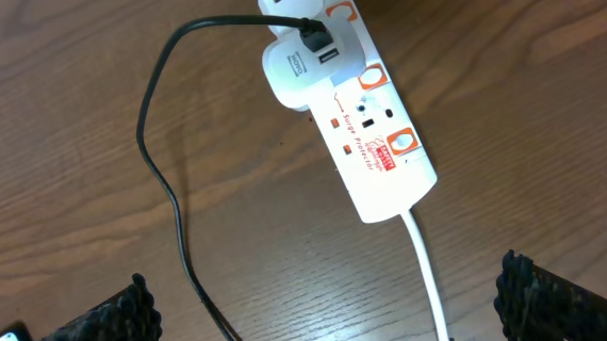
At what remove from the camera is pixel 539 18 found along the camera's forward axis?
0.256 metres

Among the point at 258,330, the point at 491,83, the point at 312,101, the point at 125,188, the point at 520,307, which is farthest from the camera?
the point at 125,188

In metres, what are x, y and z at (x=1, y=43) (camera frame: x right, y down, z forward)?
(-0.303, -0.128, 0.357)

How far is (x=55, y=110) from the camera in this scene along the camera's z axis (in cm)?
34.6

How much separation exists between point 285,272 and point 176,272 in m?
0.105

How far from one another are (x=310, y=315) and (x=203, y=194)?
142 millimetres

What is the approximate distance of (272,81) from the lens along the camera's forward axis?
0.243 m

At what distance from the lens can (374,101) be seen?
0.259 meters

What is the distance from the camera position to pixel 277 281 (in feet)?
0.986

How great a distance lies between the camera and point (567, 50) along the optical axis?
252mm

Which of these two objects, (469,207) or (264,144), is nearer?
(469,207)

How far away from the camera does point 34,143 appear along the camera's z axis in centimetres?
35.1

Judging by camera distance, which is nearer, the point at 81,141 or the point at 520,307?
the point at 520,307

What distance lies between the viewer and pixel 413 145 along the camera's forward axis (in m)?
0.254

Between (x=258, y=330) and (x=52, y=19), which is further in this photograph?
(x=52, y=19)

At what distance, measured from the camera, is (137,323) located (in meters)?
0.087

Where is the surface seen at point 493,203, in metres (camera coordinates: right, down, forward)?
(0.149, 0.025, 0.264)

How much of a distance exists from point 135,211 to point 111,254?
5.0 cm

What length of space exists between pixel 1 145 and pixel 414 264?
418 mm

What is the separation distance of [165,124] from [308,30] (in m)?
0.174

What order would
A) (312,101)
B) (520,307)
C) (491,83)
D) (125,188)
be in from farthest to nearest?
1. (125,188)
2. (491,83)
3. (312,101)
4. (520,307)

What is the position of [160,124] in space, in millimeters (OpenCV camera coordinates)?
(-131, -43, 322)

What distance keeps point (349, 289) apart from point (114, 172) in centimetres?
24.4
